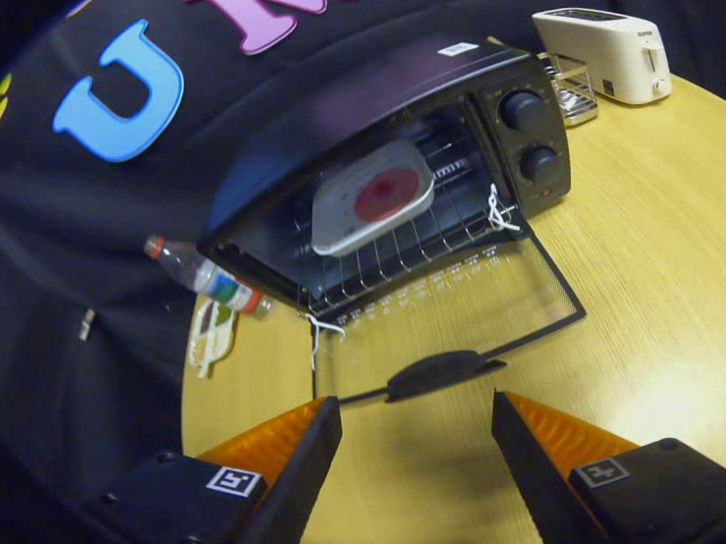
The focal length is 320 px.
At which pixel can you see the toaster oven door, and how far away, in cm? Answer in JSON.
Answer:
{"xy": [456, 314], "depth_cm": 29.6}

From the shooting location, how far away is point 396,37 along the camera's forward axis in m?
0.45

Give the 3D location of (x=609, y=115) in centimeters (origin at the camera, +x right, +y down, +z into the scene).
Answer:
(32.9, -25.7, 29.6)

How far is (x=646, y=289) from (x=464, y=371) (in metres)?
0.19

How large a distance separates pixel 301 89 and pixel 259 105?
0.279ft

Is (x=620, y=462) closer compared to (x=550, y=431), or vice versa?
(x=620, y=462)

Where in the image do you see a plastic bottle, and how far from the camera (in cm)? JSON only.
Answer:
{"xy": [202, 277], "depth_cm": 37.4}

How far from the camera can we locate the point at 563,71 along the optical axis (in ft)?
1.13

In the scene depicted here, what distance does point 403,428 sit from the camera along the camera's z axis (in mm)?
268

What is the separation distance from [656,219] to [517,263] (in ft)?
0.54

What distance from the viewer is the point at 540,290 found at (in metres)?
0.26

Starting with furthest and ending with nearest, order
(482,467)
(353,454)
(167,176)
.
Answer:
(167,176) > (353,454) > (482,467)

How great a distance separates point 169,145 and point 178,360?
2.015 feet

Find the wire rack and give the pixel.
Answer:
[408,244]

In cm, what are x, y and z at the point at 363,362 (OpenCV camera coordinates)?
(-0.1, 10.9, 32.5)

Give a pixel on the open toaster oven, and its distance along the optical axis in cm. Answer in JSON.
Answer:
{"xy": [367, 143], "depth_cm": 20.5}

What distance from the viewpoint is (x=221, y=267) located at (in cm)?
28.8

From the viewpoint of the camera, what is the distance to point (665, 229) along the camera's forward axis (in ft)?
0.68

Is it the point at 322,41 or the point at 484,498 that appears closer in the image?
the point at 484,498

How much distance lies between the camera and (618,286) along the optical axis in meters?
0.22

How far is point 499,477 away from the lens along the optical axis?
192 millimetres

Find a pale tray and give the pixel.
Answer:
(373, 196)

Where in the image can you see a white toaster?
(605, 53)
